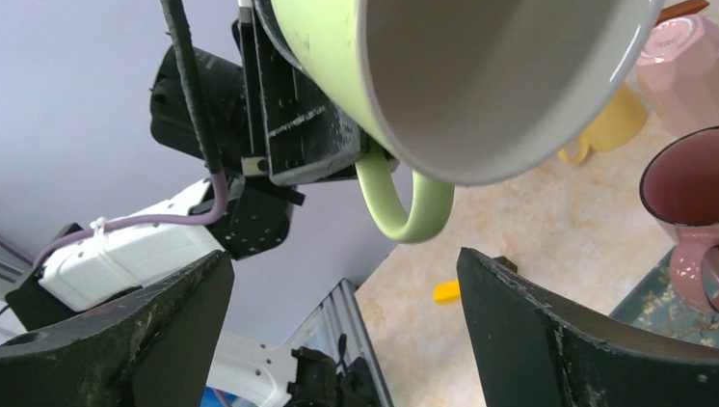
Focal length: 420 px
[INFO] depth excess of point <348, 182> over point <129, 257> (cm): 41.4
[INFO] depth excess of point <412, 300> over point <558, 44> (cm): 54.6
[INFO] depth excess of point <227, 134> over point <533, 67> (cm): 16.7
